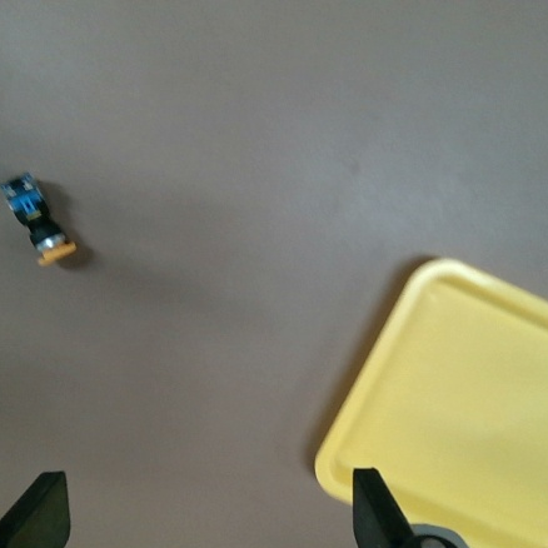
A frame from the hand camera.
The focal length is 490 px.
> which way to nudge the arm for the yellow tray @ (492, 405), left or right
right
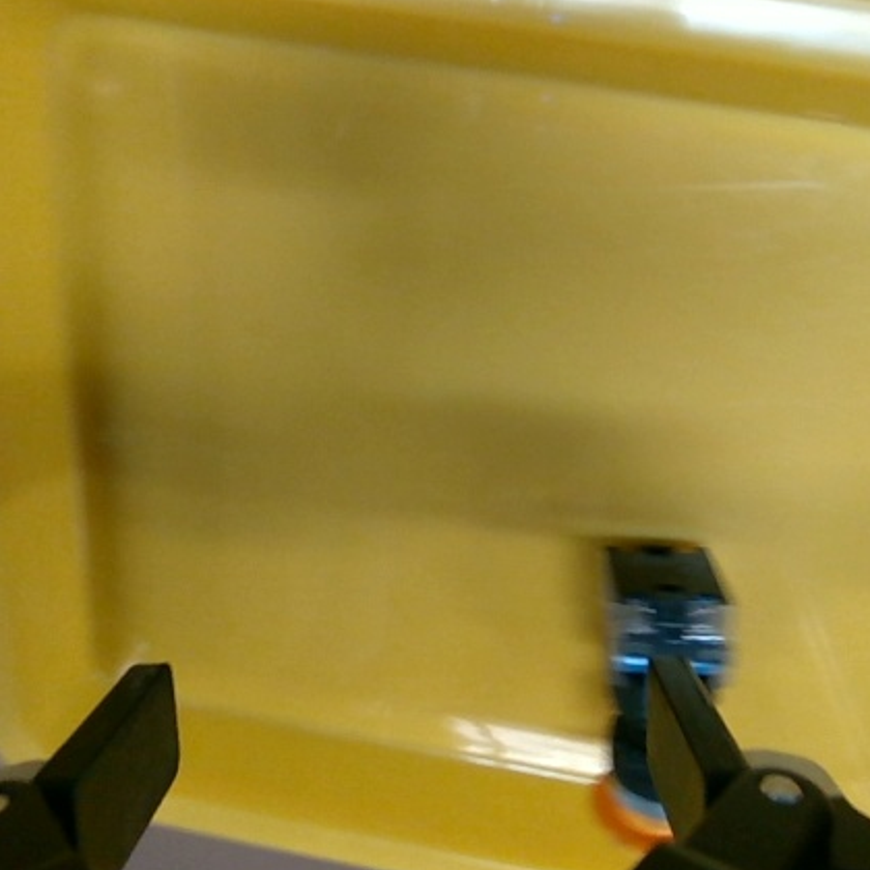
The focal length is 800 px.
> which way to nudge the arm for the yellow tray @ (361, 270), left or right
left
